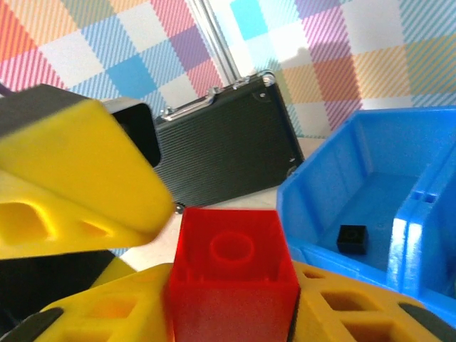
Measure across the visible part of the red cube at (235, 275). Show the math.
Real size ≈ 3.2 cm
Endpoints: (170, 275), (296, 275)
Apparent size = 296 − 170 = 126 px
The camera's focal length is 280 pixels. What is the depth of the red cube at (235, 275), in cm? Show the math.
Depth = focal length × real size ÷ apparent size = 280 × 3.2 ÷ 126 = 7.1 cm
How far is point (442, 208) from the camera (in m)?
0.25
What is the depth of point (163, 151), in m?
0.53
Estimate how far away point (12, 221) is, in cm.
6.1
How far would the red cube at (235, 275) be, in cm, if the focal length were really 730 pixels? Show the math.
Depth = focal length × real size ÷ apparent size = 730 × 3.2 ÷ 126 = 18.5 cm
